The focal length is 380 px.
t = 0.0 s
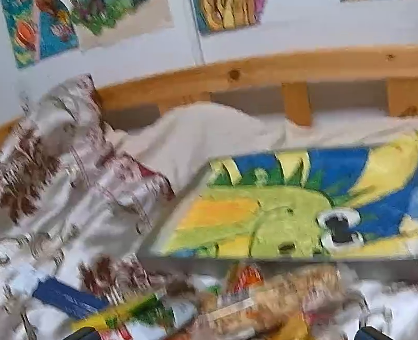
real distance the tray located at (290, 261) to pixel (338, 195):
17.2 cm.
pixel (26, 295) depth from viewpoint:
41.9 cm.
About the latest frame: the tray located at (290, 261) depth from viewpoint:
38.4 cm.
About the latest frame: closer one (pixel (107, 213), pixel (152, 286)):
Pixel (152, 286).
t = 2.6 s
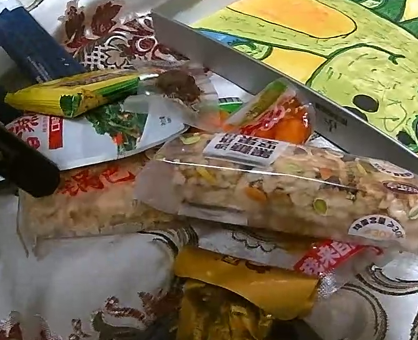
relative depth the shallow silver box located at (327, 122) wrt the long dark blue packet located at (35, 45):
-4.1 cm.
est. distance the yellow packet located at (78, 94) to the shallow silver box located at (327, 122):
15.2 cm.
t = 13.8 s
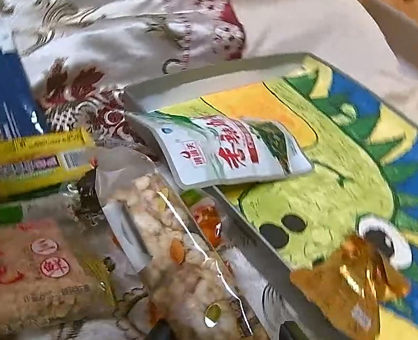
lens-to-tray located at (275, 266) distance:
23.0 cm.
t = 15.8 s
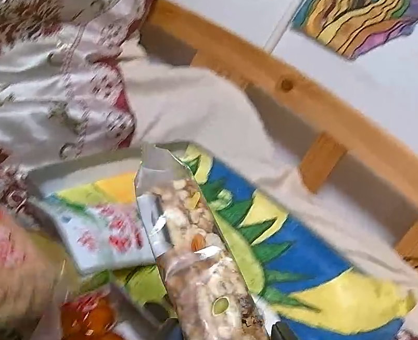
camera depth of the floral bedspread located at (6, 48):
48.8 cm.
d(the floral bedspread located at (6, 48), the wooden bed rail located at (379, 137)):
54.3 cm.
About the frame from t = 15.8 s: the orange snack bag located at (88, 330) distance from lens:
24.6 cm.
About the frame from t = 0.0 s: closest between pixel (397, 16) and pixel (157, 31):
Pixel (397, 16).
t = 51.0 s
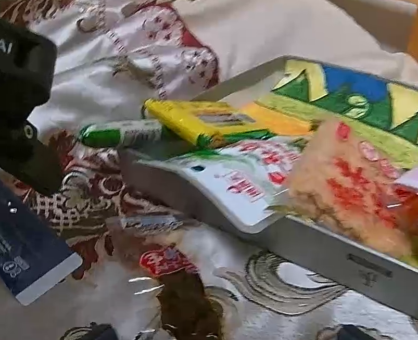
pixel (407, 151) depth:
30.9 cm.
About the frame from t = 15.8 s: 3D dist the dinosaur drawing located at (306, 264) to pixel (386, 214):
18.7 cm.
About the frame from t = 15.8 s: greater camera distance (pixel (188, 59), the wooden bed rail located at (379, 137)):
Pixel (188, 59).
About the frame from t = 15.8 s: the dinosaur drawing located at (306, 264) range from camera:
43.2 cm.
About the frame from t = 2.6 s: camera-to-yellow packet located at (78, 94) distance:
21.0 cm.
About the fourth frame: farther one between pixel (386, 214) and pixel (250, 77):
Pixel (250, 77).
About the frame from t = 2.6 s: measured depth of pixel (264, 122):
20.9 cm.
